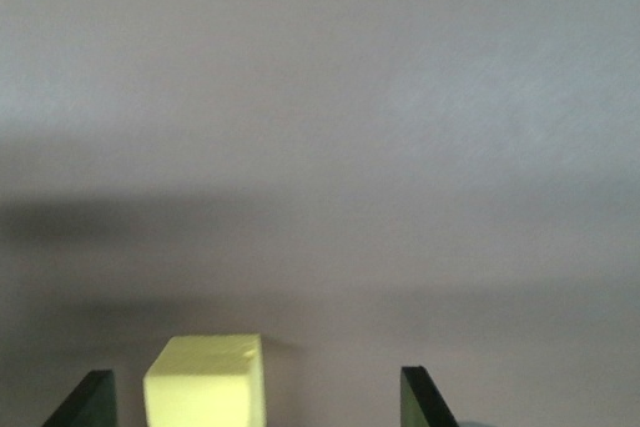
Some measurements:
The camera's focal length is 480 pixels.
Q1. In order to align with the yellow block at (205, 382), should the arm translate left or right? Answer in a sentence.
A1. Measured against the claw, the yellow block at (205, 382) lies left.

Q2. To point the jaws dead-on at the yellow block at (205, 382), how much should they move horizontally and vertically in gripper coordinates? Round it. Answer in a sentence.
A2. The alignment correction needed for the yellow block at (205, 382) in the tool frame is 0.04 m left and 0.05 m down.

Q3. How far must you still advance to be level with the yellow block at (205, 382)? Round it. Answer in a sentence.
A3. The forward offset of the yellow block at (205, 382) from the gripper's fingertips along the gripper's pointing direction is 0.09 m.

